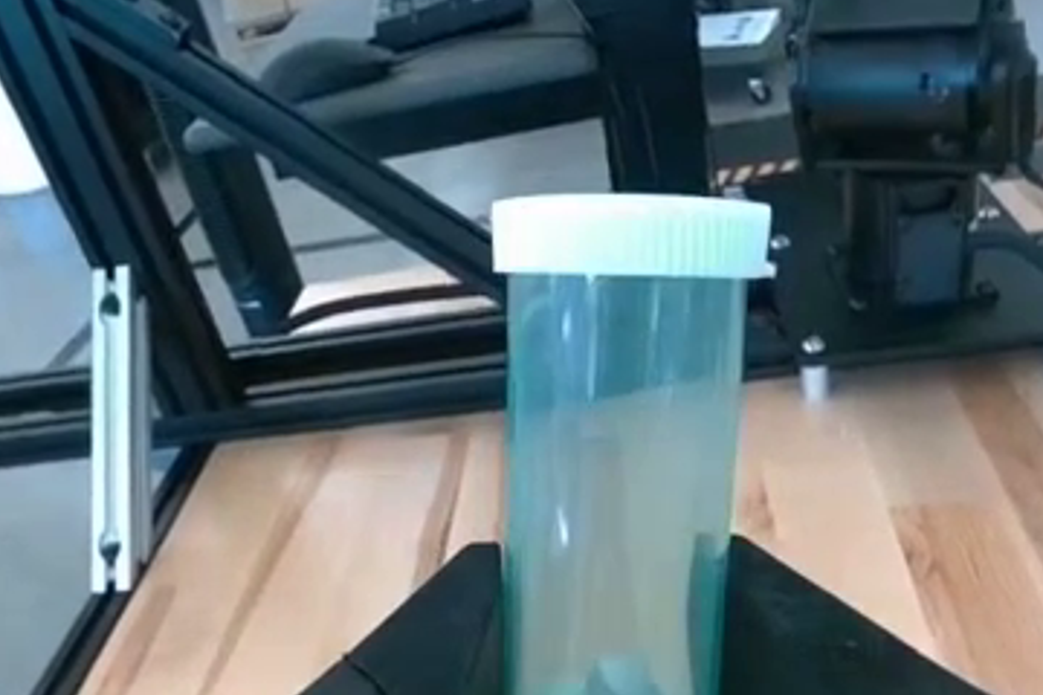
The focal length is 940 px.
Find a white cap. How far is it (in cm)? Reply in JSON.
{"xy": [633, 238], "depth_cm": 7.9}
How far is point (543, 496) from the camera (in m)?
0.09
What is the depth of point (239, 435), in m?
0.50
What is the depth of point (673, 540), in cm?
8.6
